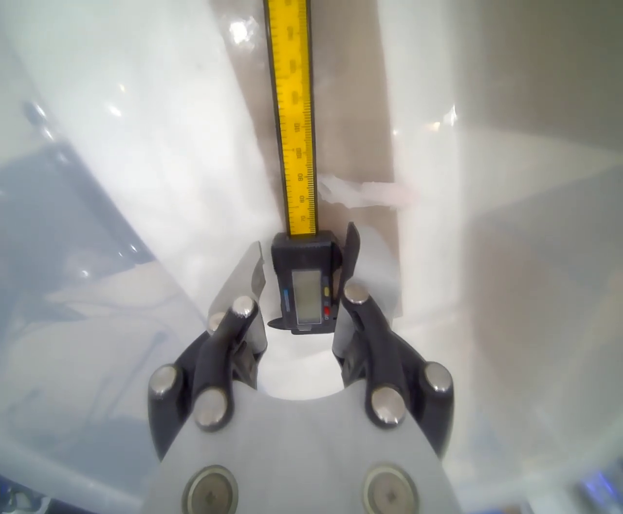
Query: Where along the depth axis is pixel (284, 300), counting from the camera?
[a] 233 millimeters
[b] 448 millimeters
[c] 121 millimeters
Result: c
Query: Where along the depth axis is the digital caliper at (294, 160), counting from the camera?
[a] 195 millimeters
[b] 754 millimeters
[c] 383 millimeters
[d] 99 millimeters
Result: d
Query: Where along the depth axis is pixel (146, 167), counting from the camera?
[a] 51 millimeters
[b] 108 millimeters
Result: b
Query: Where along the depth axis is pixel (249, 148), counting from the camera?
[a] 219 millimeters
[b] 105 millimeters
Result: b
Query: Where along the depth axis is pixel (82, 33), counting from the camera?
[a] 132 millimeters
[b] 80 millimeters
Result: b
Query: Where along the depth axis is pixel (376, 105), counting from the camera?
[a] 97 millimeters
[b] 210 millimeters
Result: a
